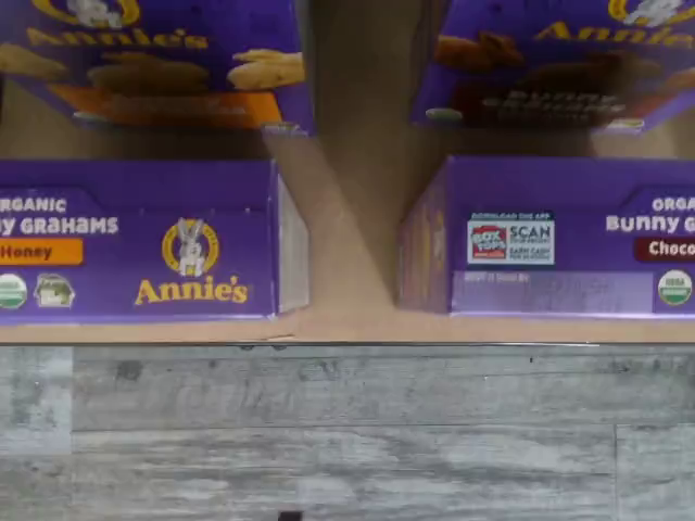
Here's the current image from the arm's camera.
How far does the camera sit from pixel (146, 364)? 45.2 cm
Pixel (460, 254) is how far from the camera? 18.7 cm
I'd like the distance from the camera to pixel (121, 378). 45.1 cm
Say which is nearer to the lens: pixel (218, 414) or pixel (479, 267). Pixel (479, 267)
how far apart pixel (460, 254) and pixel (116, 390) 33.8 cm
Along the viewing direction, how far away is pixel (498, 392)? 45.6 cm
